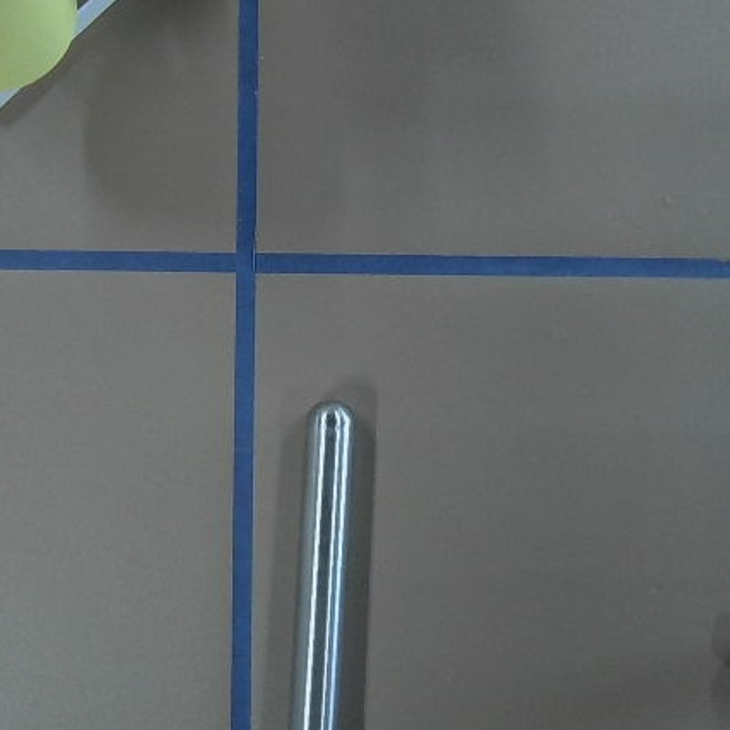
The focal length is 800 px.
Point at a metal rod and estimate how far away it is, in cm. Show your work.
Pixel: (315, 682)
Endpoints: (298, 585), (342, 588)
Size in pixels = sqrt((342 - 298)**2 + (588 - 585)**2) = 44 px
True size ~ 2.1 cm
Depth = focal length * true size / size in pixels = 800 * 2.1 / 44 = 38.2 cm
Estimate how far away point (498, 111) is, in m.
0.389
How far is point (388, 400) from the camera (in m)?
0.392
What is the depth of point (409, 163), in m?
0.390
